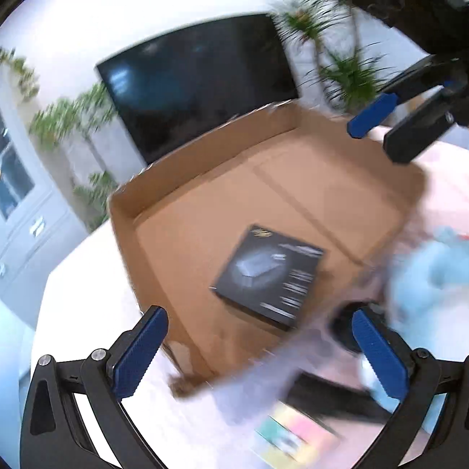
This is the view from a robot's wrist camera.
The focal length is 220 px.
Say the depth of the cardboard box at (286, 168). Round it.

39 cm

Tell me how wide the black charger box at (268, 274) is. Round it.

10 cm

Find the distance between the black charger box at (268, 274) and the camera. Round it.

24 cm

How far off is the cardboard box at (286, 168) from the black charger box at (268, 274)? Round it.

23 cm

